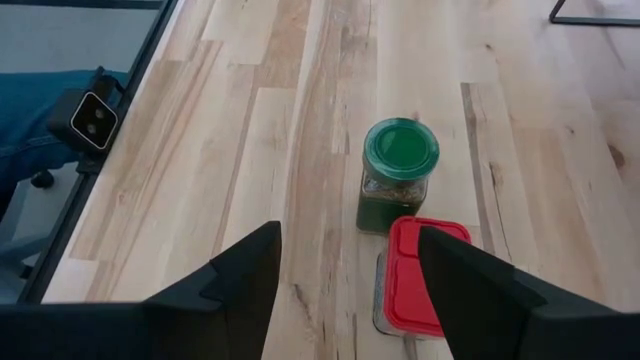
Is the surface at x=564, y=123 nearer than 48 cm to the camera or not? (Y/N)
Answer: Y
If I'm looking through this camera, how far away is the surface at x=490, y=248 in centimeters? Roughly is fine.
Answer: From the viewpoint of this photo, the surface at x=490, y=248 is 27 cm away.
What's the distance from my viewpoint to the surface at x=496, y=137 in centimeters? Roughly is fine.
Answer: The camera depth at the surface at x=496, y=137 is 32 cm.
Check the photo: how much farther is the surface at x=166, y=219 than the surface at x=409, y=278 in centimeters? Roughly is fine.
Answer: The distance from the camera to the surface at x=166, y=219 exceeds that to the surface at x=409, y=278 by 11 cm.
How far off is the surface at x=496, y=137 from the surface at x=409, y=278 in centimeters? Roughly is fine.
Answer: From the surface at x=409, y=278 to the surface at x=496, y=137 it is 21 cm.
What's the depth of the surface at x=190, y=66 in this frame in centimeters? Roughly is fine.
Answer: From the viewpoint of this photo, the surface at x=190, y=66 is 38 cm away.
